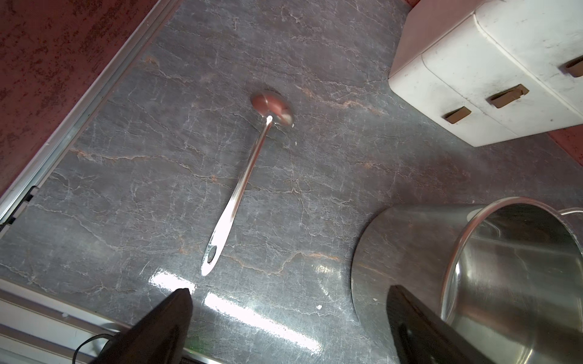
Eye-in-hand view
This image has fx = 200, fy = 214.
Question: how far to the spoon at pixel (268, 102) from the fingertips
Options: 10in | 22in | 5in | 2in
Answer: 10in

